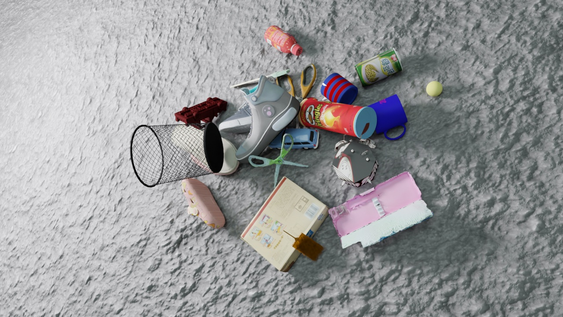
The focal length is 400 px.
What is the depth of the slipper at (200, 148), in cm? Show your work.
Opposite edges: (178, 124), (231, 173)
True size across the line of sight ~ 22.8 cm
Size in the image = sqrt((231 - 178)**2 + (173 - 124)**2) = 72 px
Depth = focal length * true size / size in the image = 400 * 22.8 / 72 = 126.7 cm
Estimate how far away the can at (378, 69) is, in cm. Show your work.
Opposite edges: (358, 76), (399, 58)
True size across the line of sight ~ 12.7 cm
Size in the image = sqrt((399 - 358)**2 + (76 - 58)**2) = 45 px
Depth = focal length * true size / size in the image = 400 * 12.7 / 45 = 112.9 cm
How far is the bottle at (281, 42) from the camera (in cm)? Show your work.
Opposite edges: (265, 31), (301, 53)
True size across the line of sight ~ 13.5 cm
Size in the image = sqrt((301 - 265)**2 + (53 - 31)**2) = 42 px
Depth = focal length * true size / size in the image = 400 * 13.5 / 42 = 128.6 cm
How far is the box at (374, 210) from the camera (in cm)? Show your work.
Opposite edges: (336, 231), (421, 192)
True size across the line of sight ~ 23.0 cm
Size in the image = sqrt((421 - 336)**2 + (231 - 192)**2) = 94 px
Depth = focal length * true size / size in the image = 400 * 23.0 / 94 = 97.9 cm
